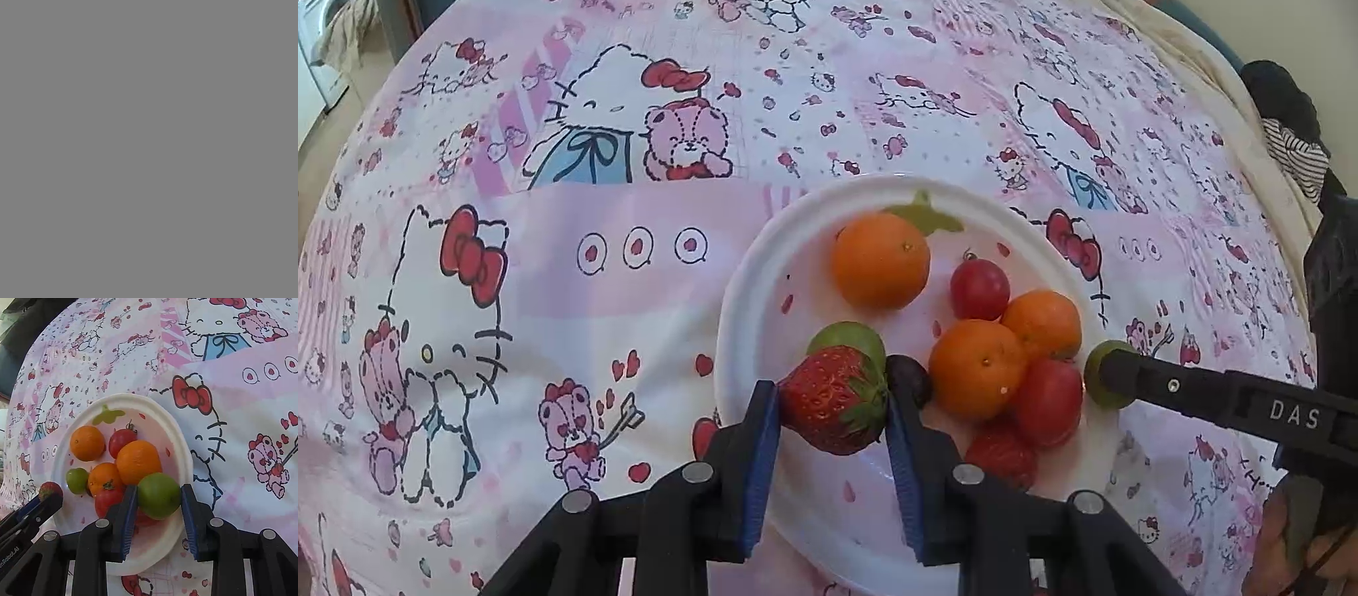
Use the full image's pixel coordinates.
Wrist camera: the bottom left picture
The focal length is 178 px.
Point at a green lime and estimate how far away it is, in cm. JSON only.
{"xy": [159, 496], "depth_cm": 11.4}
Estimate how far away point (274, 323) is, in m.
0.123
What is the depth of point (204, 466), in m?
0.146
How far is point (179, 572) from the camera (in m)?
0.127
